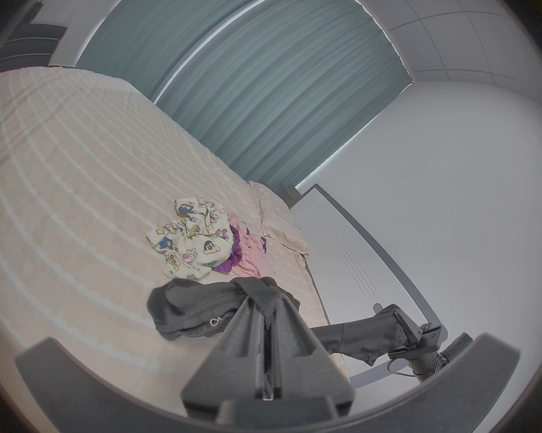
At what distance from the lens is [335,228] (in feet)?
3.350

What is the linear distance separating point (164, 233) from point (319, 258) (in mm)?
880

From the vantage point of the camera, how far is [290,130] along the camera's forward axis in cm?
150.4

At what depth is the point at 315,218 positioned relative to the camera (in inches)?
48.13

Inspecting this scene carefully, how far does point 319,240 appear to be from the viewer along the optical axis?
1057 mm

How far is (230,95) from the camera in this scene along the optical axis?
124.3 cm

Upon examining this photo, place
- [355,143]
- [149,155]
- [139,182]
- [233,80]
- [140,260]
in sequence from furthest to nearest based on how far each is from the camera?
[355,143]
[233,80]
[149,155]
[139,182]
[140,260]

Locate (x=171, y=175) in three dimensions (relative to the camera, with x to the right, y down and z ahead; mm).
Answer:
(-408, -167, 564)

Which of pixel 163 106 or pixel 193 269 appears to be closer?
pixel 193 269

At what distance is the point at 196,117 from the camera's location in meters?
1.298

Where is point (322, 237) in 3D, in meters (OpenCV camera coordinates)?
(0.355, 0.144, 1.059)

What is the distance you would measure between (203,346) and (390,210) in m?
1.070

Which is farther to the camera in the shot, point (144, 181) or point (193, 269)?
point (144, 181)

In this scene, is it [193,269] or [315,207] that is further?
[315,207]

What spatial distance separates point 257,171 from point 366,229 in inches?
49.47

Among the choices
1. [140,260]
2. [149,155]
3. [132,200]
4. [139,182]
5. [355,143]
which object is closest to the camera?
[140,260]

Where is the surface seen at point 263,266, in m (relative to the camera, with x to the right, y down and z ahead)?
(-0.028, 0.179, 0.550)

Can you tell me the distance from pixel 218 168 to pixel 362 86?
1.802m

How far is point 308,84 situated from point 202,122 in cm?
113.0

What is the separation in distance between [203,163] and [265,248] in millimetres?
654

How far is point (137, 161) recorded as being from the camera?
0.444 metres

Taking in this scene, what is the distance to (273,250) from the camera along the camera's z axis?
2.747ft

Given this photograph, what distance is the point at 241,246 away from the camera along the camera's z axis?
1.750ft
